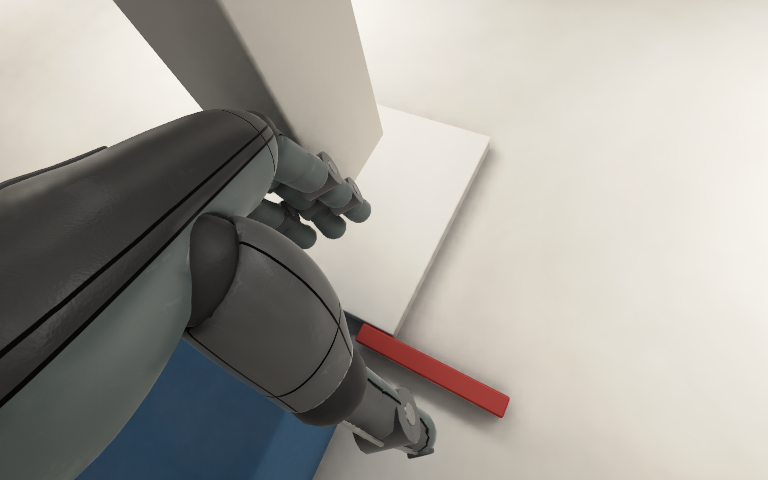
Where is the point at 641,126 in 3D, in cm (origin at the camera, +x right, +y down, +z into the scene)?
(27.8, -12.3, 41.1)

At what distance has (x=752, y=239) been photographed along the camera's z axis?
1.132 ft

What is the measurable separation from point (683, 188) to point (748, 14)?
265 mm

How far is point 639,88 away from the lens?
1.415 feet

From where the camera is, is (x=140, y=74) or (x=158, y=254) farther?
(x=140, y=74)

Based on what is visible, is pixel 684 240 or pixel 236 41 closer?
pixel 236 41

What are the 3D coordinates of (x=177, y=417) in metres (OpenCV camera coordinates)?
(-0.127, 0.109, 0.233)

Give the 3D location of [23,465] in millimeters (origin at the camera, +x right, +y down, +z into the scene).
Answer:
(-48, 30, 51)

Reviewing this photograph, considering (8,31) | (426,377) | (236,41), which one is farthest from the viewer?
(8,31)

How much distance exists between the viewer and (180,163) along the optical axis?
8.6 centimetres

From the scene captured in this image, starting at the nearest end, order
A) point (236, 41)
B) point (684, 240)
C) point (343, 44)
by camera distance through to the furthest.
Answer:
1. point (236, 41)
2. point (343, 44)
3. point (684, 240)

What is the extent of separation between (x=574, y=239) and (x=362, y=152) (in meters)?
0.24

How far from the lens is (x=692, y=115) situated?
1.333 ft

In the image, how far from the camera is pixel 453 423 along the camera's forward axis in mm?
323

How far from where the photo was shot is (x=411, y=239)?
0.38 m

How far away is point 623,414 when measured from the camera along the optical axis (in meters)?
0.31

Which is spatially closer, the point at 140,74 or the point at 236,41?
the point at 236,41

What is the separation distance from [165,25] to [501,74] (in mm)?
412

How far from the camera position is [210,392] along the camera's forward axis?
236 mm

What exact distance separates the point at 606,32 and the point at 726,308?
350 millimetres

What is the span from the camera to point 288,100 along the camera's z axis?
17.4 centimetres

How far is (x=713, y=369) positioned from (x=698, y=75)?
0.32 metres

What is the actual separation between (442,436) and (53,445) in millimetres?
315
